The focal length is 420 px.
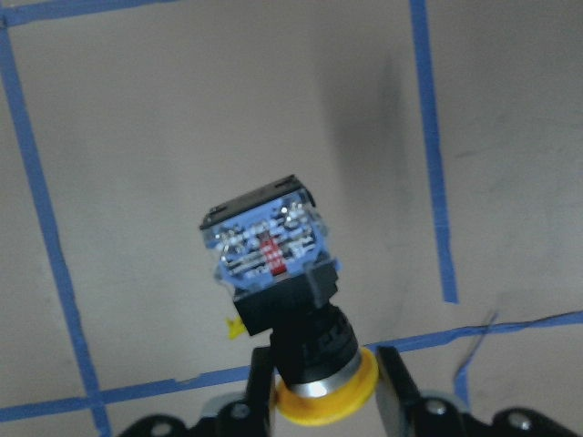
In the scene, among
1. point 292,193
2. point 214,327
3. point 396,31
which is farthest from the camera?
point 214,327

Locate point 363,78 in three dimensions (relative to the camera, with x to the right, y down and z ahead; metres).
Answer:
(0.043, -0.085, 0.254)

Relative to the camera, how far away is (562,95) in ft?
0.864

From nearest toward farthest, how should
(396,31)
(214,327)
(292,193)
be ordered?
(292,193)
(396,31)
(214,327)

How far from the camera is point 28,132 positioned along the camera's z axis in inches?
9.77

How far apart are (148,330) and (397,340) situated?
0.538 ft

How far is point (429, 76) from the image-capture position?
0.842ft

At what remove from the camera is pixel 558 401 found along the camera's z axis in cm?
29.8

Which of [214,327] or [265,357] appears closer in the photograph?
[265,357]

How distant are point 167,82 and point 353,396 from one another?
0.657 ft

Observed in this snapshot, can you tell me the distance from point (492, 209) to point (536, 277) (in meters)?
0.057

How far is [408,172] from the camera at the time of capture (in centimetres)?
26.5

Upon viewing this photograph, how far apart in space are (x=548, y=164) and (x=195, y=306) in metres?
0.244

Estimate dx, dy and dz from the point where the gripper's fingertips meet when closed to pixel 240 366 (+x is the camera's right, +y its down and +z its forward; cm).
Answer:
(-4.6, 3.9, 11.9)

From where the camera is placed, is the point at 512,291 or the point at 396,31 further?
the point at 512,291

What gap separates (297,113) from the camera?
0.255 meters

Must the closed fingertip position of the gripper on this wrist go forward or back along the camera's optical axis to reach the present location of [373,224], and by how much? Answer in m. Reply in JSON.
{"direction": "forward", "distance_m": 0.109}

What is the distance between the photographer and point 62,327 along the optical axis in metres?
0.268

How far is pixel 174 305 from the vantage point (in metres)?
0.270

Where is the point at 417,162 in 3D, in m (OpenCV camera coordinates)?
(0.078, -0.036, 0.265)

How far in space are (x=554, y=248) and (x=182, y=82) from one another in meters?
0.260

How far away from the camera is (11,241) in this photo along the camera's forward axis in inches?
10.14

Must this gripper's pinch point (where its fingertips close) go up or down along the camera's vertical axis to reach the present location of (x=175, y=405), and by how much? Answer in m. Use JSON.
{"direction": "down", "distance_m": 0.066}

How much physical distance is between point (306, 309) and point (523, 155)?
208mm

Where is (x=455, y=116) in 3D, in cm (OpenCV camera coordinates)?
(10.1, -6.4, 26.1)

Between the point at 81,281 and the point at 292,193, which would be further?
the point at 81,281

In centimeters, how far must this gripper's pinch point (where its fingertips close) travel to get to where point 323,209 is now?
12.4
